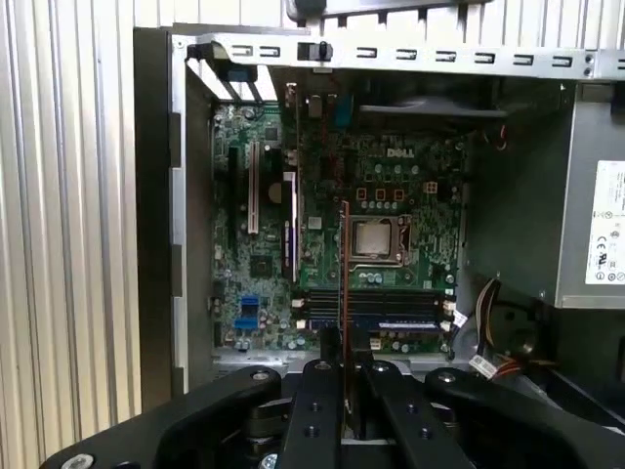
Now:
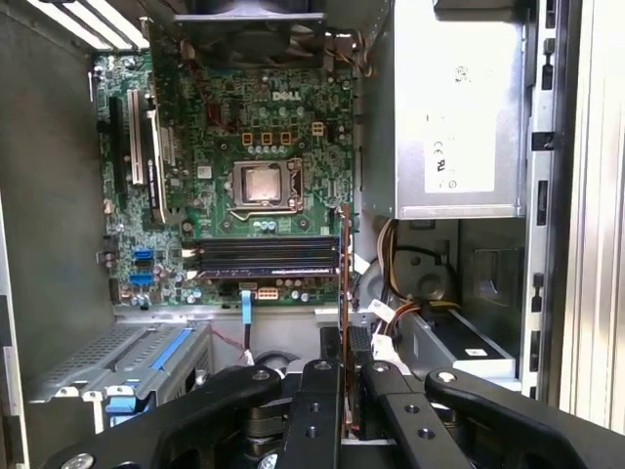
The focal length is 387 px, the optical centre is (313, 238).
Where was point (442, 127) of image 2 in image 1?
[608, 224]
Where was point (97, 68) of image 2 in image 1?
[217, 117]
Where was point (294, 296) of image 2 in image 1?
[395, 347]
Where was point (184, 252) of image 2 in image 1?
[293, 301]
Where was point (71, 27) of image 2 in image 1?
[211, 84]
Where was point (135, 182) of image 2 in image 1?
[250, 231]
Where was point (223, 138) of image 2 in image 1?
[335, 191]
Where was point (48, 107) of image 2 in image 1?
[188, 164]
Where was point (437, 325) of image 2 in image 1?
[548, 389]
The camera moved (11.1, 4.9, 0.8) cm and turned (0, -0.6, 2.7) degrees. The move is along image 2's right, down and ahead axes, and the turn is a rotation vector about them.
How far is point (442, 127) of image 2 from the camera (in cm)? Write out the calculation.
Same point in image 1: (608, 224)
Lens distortion: small
With the camera's turn undone = (608, 224) rotated by (0, 0.6, -2.7) degrees = (613, 210)
Shift in x = 613 - 442 = 171 px
Pixels from centre = 613 - 313 = 300 px
Depth = (focal length * move right - pixels from centre * move ahead) / shift = (387 * 11.1 - 300 * 0.8) / 171 = (4295.7 - 240) / 171 = 4055.7 / 171 = 23.7 cm
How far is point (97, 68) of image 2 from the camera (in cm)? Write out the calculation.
Same point in image 1: (217, 117)
Lens distortion: small
With the camera's turn undone = (217, 117) rotated by (0, 0.6, -2.7) degrees = (216, 122)
Shift in x = 216 - 97 = 119 px
Pixels from centre = 216 - 313 = -97 px
Depth = (focal length * move right - pixels from centre * move ahead) / shift = (387 * 11.1 - (-97) * 0.8) / 119 = (4295.7 - (-77.6)) / 119 = 4373.3 / 119 = 36.8 cm
